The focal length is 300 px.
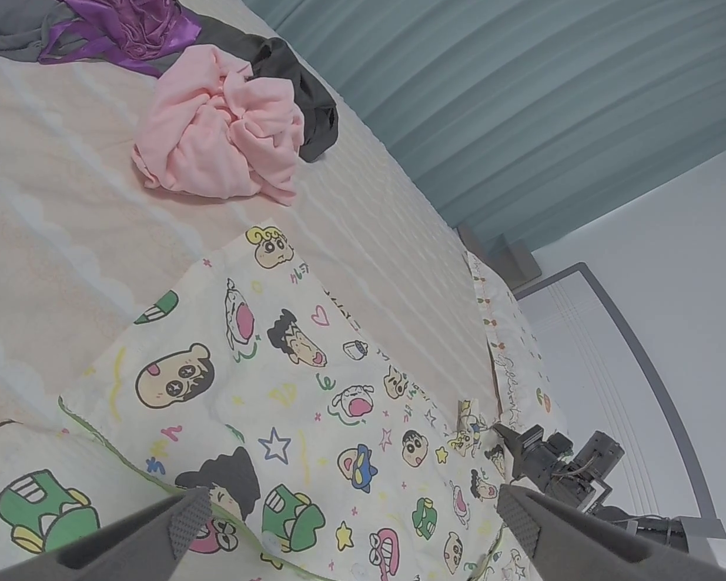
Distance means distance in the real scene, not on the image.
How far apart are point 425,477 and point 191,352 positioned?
274 millimetres

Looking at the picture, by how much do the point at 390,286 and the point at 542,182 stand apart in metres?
1.371

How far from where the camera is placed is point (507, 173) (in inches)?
55.32

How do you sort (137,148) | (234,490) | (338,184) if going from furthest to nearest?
1. (338,184)
2. (137,148)
3. (234,490)

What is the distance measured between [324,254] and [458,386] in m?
0.329

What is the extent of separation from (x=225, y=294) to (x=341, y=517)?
0.633ft

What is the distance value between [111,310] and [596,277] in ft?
5.199

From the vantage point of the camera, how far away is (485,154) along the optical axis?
1.367 meters

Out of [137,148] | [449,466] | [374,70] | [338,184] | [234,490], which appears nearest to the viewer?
[234,490]

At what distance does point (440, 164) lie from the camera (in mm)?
1426

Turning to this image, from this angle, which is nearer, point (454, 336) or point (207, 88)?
point (207, 88)

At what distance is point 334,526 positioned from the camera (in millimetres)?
182

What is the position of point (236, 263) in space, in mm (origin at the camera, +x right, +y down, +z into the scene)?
(-106, -25, 247)

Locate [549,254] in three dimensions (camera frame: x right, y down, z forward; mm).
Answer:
(990, -216, 1496)

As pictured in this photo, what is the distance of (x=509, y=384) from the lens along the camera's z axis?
0.664m

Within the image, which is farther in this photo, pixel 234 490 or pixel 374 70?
pixel 374 70

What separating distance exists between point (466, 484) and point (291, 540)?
0.287 m

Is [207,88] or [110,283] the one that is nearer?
[110,283]

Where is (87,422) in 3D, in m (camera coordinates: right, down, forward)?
(-0.140, 0.061, 0.110)

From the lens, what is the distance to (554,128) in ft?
4.035

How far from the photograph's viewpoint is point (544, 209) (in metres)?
1.484

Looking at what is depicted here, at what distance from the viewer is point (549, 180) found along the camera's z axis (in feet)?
4.541

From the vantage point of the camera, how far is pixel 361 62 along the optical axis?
46.24 inches
